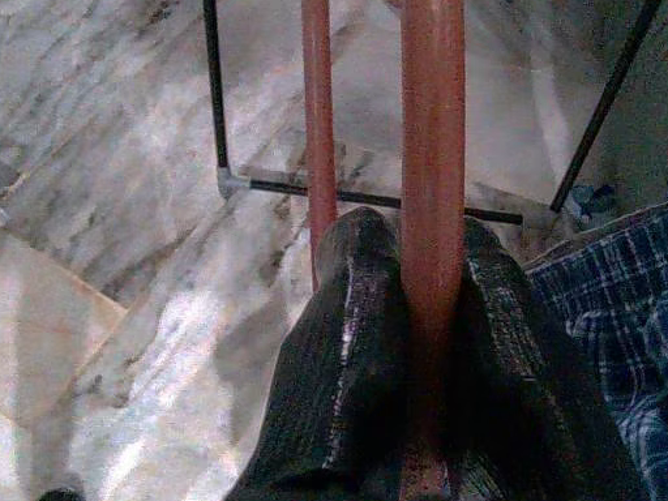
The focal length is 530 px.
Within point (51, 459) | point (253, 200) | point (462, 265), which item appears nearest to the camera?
point (462, 265)

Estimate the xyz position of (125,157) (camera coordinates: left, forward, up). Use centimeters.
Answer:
(35.8, 92.7, 16.2)

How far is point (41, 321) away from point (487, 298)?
0.90 m

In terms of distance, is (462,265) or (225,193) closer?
(462,265)

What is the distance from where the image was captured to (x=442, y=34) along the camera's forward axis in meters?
0.07

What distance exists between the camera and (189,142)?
0.94m

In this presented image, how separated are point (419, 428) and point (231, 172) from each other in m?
0.85

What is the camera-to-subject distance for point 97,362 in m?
0.81

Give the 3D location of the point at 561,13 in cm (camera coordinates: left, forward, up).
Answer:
(-48.4, 107.0, 50.3)

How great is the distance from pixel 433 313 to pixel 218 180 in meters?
0.85

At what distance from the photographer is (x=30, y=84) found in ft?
3.19

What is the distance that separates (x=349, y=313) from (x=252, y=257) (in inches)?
32.12

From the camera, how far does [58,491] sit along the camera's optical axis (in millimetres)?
746

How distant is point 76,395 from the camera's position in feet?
2.60

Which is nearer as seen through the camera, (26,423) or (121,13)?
(26,423)

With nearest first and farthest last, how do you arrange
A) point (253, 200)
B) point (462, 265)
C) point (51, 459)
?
point (462, 265), point (51, 459), point (253, 200)

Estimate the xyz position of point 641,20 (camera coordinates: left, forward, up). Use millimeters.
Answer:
(-373, 606, 279)

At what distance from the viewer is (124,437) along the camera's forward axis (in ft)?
2.54

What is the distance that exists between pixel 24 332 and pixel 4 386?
3.10 inches

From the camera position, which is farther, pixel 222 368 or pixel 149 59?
pixel 149 59

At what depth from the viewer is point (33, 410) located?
785 millimetres

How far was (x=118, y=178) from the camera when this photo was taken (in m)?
0.91

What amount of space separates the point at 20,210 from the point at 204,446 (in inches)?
19.21
